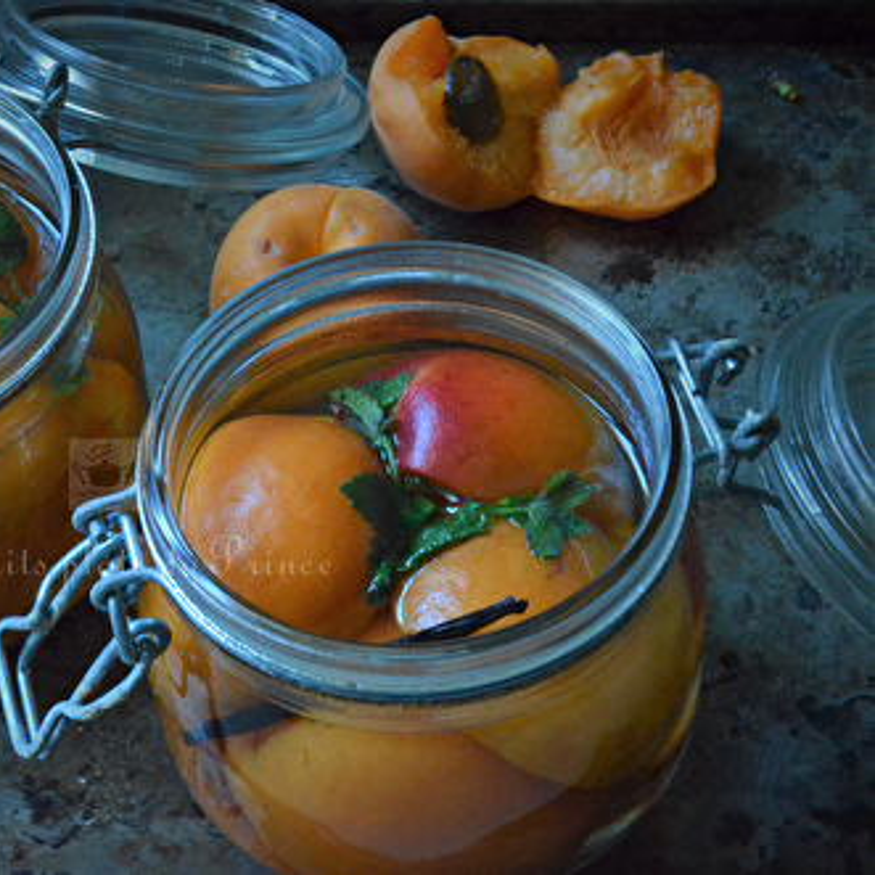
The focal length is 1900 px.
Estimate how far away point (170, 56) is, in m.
0.563
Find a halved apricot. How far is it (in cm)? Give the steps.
Location: (461, 112)
Edges: (389, 38), (530, 194)
Size in the image = √((530 - 389)² + (194 - 38)²) = 210 px
Actual size ≈ 5.6 cm
Distance = focal length · actual size / size in the image = 1900 · 5.6 / 210 = 50.7 cm
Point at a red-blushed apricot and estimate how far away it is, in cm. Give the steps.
Location: (490, 424)
Edges: (376, 376), (611, 448)
Size in the image = √((611 - 376)² + (448 - 376)²) = 246 px
Actual size ≈ 4.6 cm
Distance = focal length · actual size / size in the image = 1900 · 4.6 / 246 = 35.5 cm
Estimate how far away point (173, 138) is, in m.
0.507
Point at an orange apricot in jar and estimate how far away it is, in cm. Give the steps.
Location: (284, 519)
Edges: (239, 418), (339, 635)
Size in the image = √((339 - 239)² + (635 - 418)²) = 239 px
Actual size ≈ 4.3 cm
Distance = focal length · actual size / size in the image = 1900 · 4.3 / 239 = 34.2 cm
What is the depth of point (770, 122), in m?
0.534
